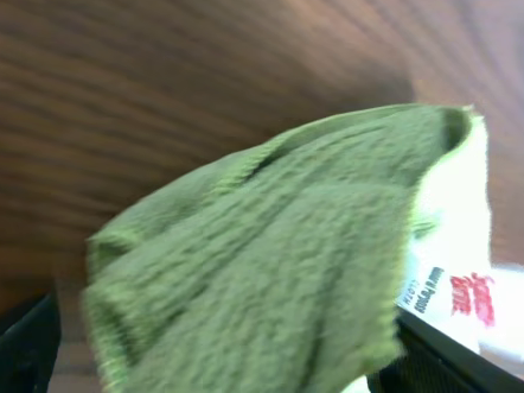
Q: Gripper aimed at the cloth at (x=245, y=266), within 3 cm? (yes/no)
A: yes
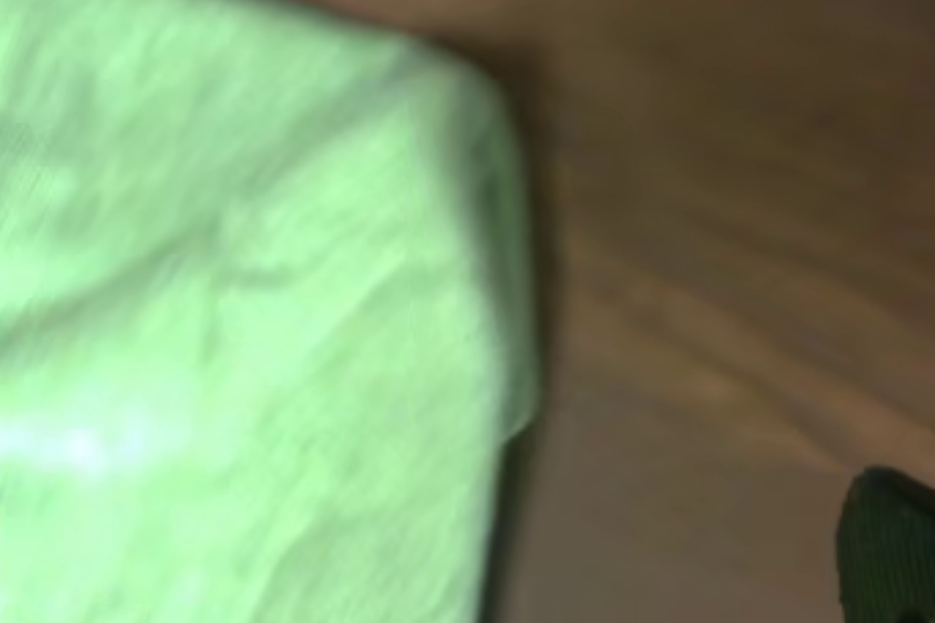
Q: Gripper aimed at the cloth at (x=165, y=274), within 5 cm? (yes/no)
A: no
